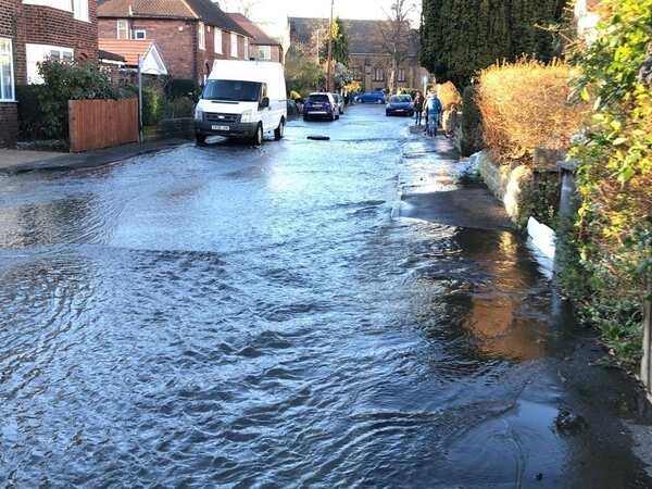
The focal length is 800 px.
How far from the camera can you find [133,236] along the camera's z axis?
34.0 ft

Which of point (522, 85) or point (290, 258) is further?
point (522, 85)

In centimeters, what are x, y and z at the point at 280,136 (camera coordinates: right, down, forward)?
(-179, -429, 3189)

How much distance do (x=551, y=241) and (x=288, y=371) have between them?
180 inches

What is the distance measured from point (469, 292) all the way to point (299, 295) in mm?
1618

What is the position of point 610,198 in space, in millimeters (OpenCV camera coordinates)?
(1793, -291, 5057)

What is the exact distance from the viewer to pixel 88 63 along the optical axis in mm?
24947

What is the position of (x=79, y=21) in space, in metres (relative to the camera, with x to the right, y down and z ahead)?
(-9.13, -8.29, 29.85)

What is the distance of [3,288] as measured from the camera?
7603 millimetres

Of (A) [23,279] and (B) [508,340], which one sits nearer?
(B) [508,340]

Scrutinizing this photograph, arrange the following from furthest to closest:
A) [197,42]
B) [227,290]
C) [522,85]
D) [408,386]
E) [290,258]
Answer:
[197,42] > [522,85] > [290,258] > [227,290] > [408,386]

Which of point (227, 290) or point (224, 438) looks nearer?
point (224, 438)

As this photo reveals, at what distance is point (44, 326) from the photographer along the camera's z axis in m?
6.43

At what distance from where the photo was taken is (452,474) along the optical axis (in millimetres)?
4012

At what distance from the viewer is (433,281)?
805 cm

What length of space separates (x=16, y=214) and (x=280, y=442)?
8.87 m

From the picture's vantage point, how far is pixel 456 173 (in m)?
17.4

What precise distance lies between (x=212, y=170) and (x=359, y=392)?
14.5m

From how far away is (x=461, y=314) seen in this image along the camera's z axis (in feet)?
22.6

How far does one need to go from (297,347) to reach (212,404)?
4.10ft

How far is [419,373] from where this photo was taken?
18.0 ft

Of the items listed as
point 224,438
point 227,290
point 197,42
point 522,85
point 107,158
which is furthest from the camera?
point 197,42

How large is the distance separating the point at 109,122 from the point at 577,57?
70.5 feet
